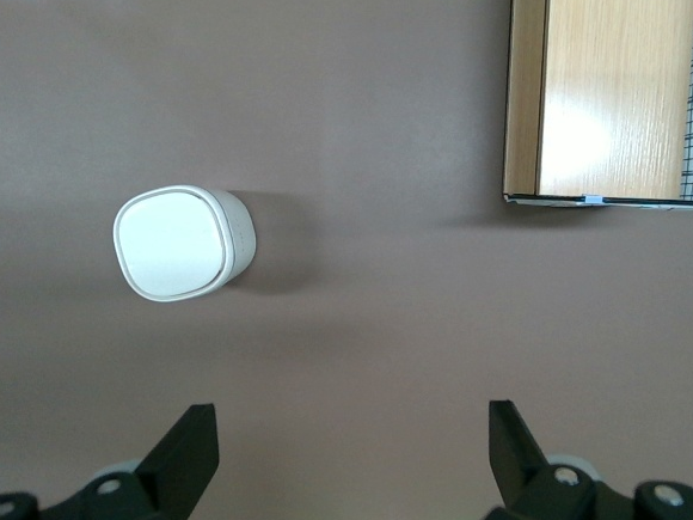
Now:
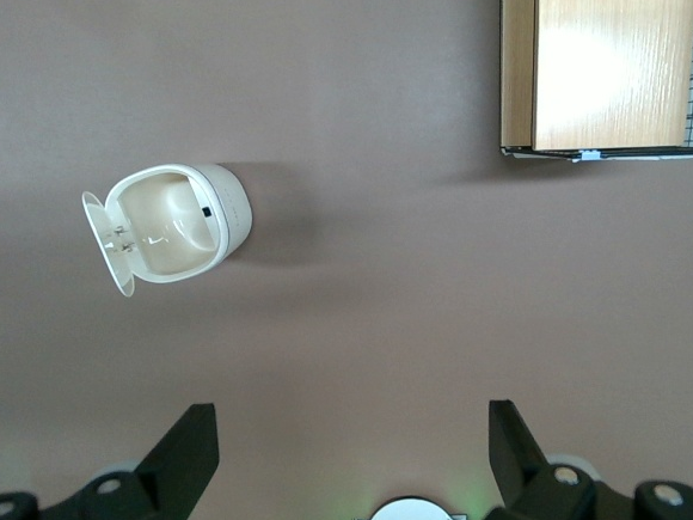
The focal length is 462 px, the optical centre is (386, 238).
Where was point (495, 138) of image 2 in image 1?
[498, 185]
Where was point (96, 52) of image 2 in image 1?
[123, 77]
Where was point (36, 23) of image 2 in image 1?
[70, 48]
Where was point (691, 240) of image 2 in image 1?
[684, 297]
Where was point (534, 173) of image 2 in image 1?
[534, 221]
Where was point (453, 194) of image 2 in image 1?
[455, 236]
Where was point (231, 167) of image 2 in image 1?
[240, 195]
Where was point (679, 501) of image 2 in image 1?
on the gripper
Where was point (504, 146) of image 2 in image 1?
[507, 193]
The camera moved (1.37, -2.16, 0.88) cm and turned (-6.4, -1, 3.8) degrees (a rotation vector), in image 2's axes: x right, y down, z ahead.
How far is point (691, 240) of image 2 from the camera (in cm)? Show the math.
Same point in image 1: (684, 297)
Lens distortion: small
Without the rotation = (684, 297) rotated by (6.4, 1, -3.8) degrees = (695, 225)
Shift in y = 225 − 240 = -15 px
Pixels from centre = 225 − 238 = -13 px
Depth = (focal length × move down − pixels from centre × move ahead) ÷ shift = (462 × (-2.16) − (-13) × 0.88) ÷ (-15) = (-997.92 − (-11.44)) ÷ (-15) = -986.48 ÷ (-15) = 65.8 cm
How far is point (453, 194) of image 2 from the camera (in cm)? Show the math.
Same point in image 1: (455, 236)
Lens distortion: small
Without the rotation = (455, 236) rotated by (6.4, 1, -3.8) degrees = (462, 179)
Shift in y = 179 − 194 = -15 px
Pixels from centre = 179 − 238 = -59 px
Depth = (focal length × move down − pixels from centre × move ahead) ÷ shift = (462 × (-2.16) − (-59) × 0.88) ÷ (-15) = (-997.92 − (-51.92)) ÷ (-15) = -946 ÷ (-15) = 63.1 cm
